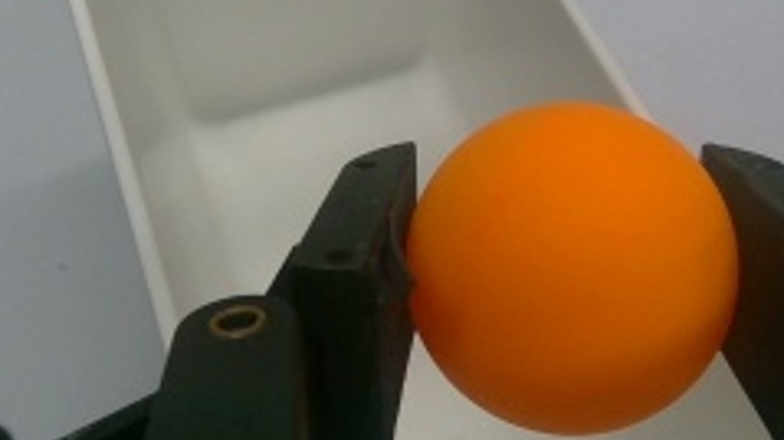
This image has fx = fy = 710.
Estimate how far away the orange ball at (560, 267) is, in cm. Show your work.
Actual size ≈ 4.1 cm
Edges: (411, 267), (736, 267)
Size in the image = 736 - 411 = 325 px
Distance = focal length * actual size / size in the image = 710 * 4.1 / 325 = 9.0 cm
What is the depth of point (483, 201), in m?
0.086
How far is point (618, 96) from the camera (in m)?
0.144
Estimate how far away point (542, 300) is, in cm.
8.2
